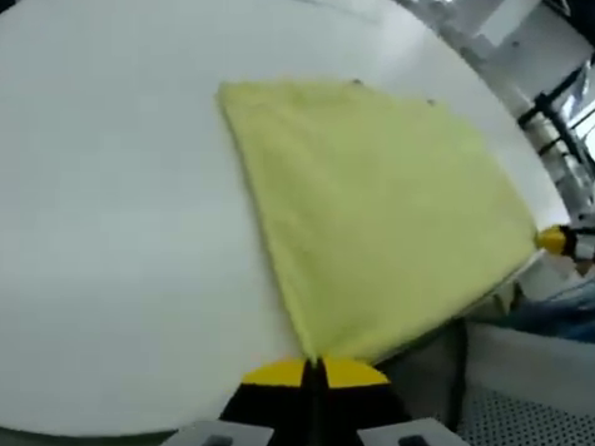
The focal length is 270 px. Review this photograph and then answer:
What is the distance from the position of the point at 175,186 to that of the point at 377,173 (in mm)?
137

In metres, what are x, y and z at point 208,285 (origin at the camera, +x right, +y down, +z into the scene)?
(-0.042, 0.029, 0.118)

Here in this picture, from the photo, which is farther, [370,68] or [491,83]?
[491,83]

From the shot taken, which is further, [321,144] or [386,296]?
[321,144]

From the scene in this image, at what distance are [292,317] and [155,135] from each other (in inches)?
5.39

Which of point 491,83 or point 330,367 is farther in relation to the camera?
point 491,83

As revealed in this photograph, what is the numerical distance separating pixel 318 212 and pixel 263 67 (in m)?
0.159

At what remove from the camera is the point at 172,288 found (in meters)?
0.112

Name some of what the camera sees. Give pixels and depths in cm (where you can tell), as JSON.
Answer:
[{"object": "yellow garment", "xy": [382, 208], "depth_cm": 17.2}, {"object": "white table", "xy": [77, 202]}]

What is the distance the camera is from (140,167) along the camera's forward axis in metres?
0.134

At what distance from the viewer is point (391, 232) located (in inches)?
6.45

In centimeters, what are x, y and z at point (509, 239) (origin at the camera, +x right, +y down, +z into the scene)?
(22.5, 1.3, 21.8)

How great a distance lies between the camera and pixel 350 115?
213 millimetres

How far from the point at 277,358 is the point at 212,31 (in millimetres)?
314

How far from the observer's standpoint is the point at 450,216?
19.6 cm

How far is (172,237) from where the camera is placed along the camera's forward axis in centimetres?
12.3

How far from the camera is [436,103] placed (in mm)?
313

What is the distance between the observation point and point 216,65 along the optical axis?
0.651 feet
